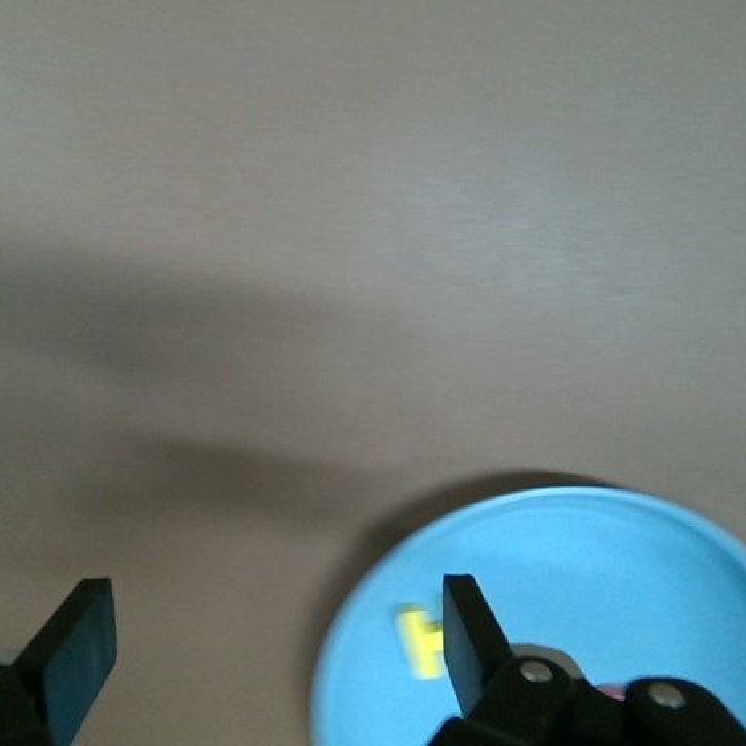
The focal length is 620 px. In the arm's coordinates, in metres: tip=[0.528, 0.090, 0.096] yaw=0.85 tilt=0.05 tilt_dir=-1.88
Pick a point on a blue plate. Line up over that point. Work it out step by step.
Blue plate: at (616, 578)
Spot straight below the gripper: (302, 474)
Gap right in the image: about 0.132 m
Gap up in the image: about -0.046 m
Image right, in the arm's axes = (cos(yaw), sin(yaw)) = (cos(0.85), sin(0.85)) = (0.660, 0.751)
Image up, in the arm's axes = (-sin(yaw), cos(yaw)) = (-0.751, 0.660)
Move = gap right * image right + gap up * image up = 0.132 * (0.660, 0.751) + (-0.046) * (-0.751, 0.660) = (0.122, 0.069) m
New position = tip + move = (0.528, 0.090) + (0.122, 0.069) = (0.650, 0.159) m
Length of the move = sqrt(0.122^2 + 0.069^2) = 0.140 m
Lined up already (within 0.02 m)? 0.140 >= 0.02, so no
